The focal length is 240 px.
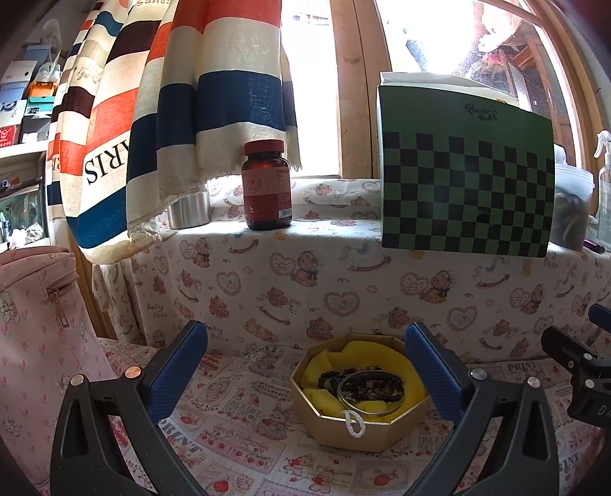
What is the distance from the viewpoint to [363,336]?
23.4 cm

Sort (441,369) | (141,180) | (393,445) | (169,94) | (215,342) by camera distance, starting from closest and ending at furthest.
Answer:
(441,369), (393,445), (169,94), (141,180), (215,342)

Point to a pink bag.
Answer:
(34, 343)

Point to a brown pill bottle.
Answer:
[267, 187]

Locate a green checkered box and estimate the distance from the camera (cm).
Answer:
(466, 176), 14.0 cm

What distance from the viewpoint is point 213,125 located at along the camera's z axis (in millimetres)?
194

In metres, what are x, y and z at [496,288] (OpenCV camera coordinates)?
(0.194, 0.034, 0.176)

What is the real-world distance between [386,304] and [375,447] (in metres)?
0.137

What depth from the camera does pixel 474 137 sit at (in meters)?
0.127

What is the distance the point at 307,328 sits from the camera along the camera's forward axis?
253 mm

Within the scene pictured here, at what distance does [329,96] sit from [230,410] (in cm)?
46.4

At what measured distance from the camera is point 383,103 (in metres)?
0.143

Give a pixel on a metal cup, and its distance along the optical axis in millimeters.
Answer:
(190, 210), 313 millimeters

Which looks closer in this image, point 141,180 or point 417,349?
point 417,349

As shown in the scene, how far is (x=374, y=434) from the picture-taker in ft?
0.399

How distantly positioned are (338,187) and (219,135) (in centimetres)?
17.7

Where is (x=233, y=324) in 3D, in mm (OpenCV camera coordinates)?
(-93, 91, 288)

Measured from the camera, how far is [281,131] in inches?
9.88

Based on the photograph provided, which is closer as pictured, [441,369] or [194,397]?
[441,369]

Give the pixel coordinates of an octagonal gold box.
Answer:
[359,427]

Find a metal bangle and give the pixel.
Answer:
[372, 410]

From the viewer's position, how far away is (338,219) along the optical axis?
0.984 ft

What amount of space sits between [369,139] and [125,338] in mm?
591
